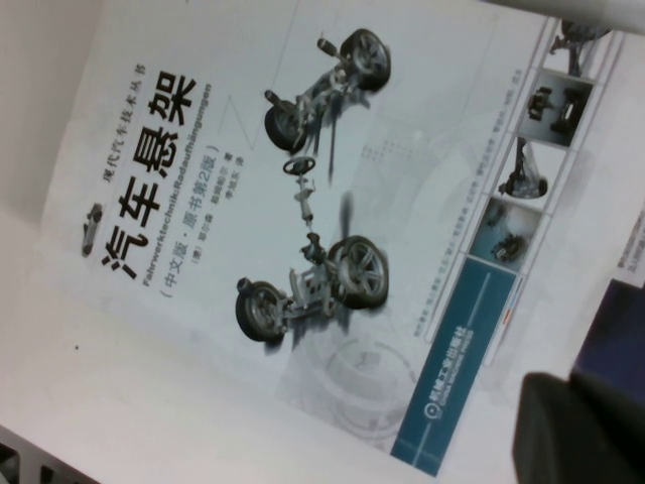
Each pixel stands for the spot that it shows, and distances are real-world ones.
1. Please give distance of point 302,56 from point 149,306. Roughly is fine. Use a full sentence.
Point 302,56 and point 149,306 are 143 millimetres apart.
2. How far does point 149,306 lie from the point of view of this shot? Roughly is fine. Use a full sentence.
The picture puts point 149,306 at a depth of 310 millimetres.
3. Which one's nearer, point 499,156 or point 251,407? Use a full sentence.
Checking point 499,156 against point 251,407, the one with less depth is point 499,156.
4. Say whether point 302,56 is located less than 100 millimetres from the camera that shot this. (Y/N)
N
